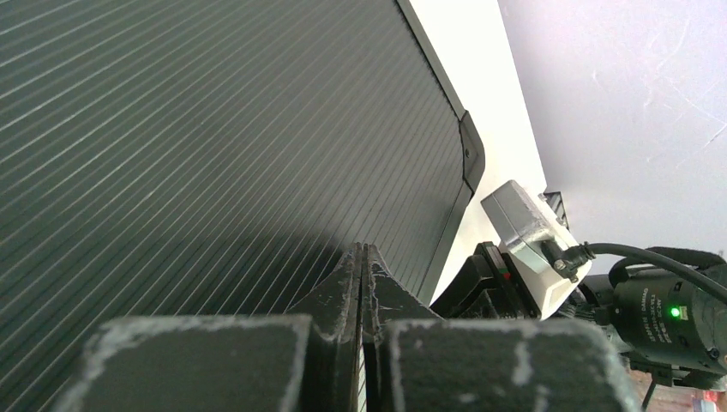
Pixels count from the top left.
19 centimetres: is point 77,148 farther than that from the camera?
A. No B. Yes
A.
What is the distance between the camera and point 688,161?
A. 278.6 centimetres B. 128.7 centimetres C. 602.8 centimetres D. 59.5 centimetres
D.
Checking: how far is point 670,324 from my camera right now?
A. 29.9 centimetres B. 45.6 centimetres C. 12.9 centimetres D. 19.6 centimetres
D.
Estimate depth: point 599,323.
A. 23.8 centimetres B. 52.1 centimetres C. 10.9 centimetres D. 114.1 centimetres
A.
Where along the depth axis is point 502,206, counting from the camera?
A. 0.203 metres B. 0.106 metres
A.
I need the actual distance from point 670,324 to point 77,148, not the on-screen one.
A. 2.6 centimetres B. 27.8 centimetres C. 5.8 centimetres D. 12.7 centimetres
B.
